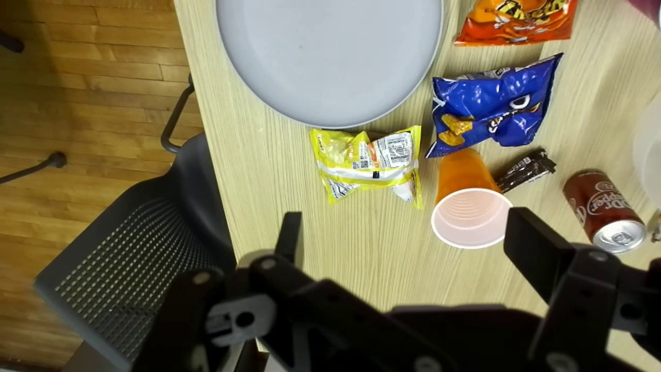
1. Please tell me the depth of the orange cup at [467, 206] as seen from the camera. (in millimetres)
It's 500 millimetres away.
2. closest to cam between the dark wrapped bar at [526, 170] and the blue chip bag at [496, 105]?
The blue chip bag is closer.
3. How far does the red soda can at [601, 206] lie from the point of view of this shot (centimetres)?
I'd say 45 centimetres.
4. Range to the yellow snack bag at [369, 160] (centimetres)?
It's about 50 centimetres away.
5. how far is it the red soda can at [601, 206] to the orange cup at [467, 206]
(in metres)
Roughly 0.15 metres in a straight line.
